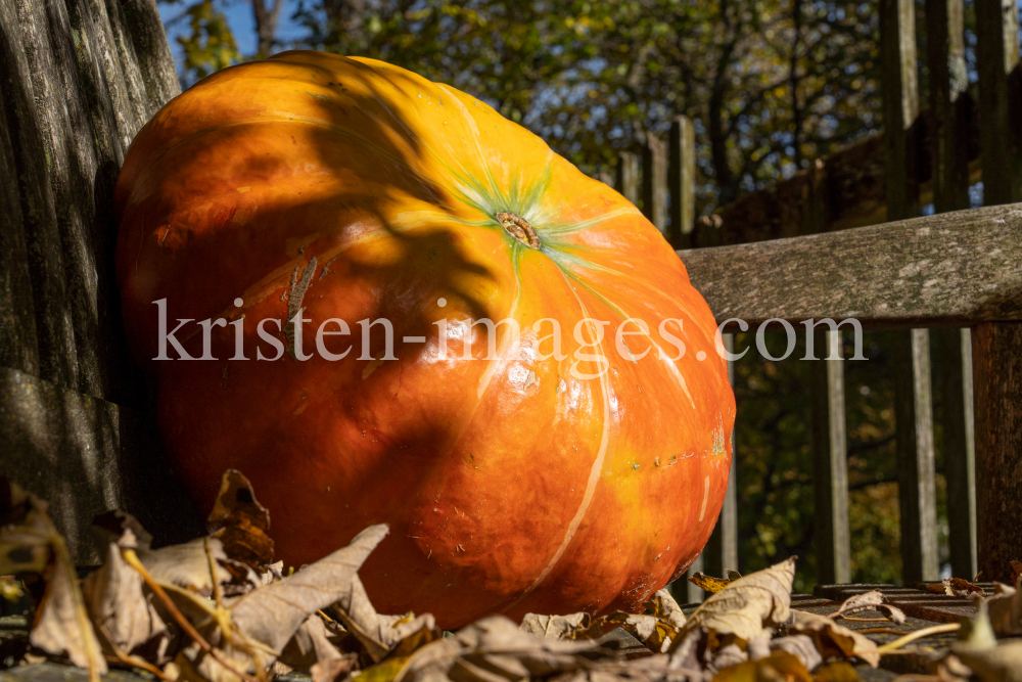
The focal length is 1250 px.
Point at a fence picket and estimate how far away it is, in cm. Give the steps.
Location: (682, 181)
Edges: (681, 247), (682, 116)
Span in the image = sqrt((682 - 681)^2 + (247 - 116)^2) = 131 px
True span: about 17.6 cm
Depth = focal length * true span / span in the image = 1250 * 17.6 / 131 = 167.9 cm
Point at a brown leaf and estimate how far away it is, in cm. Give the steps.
Location: (303, 593)
Edges: (243, 632), (386, 532)
Span in the image = sqrt((386 - 243)^2 + (632 - 532)^2) = 174 px
True span: about 8.0 cm
Depth = focal length * true span / span in the image = 1250 * 8.0 / 174 = 57.5 cm
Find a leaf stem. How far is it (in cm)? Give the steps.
Location: (918, 635)
Edges: (877, 649), (961, 624)
Span in the image = sqrt((961 - 877)^2 + (649 - 624)^2) = 88 px
True span: about 4.1 cm
Depth = focal length * true span / span in the image = 1250 * 4.1 / 88 = 58.2 cm
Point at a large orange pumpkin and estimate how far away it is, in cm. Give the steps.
Location: (423, 267)
Edges: (142, 129), (699, 548)
Span in the image = sqrt((699 - 142)^2 + (548 - 129)^2) = 697 px
True span: about 40.0 cm
Depth = focal length * true span / span in the image = 1250 * 40.0 / 697 = 71.7 cm
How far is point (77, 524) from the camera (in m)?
0.64
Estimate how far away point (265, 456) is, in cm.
69.4
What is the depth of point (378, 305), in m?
0.69
